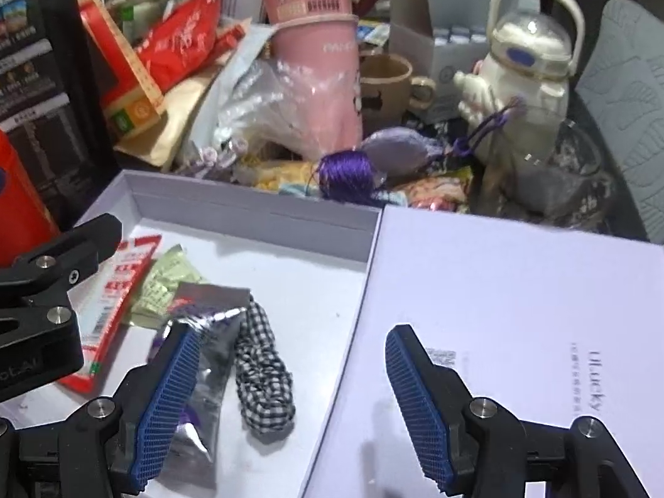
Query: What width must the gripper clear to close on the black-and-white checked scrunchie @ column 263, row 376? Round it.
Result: 3 cm
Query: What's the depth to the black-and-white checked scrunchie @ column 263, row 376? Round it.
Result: 21 cm
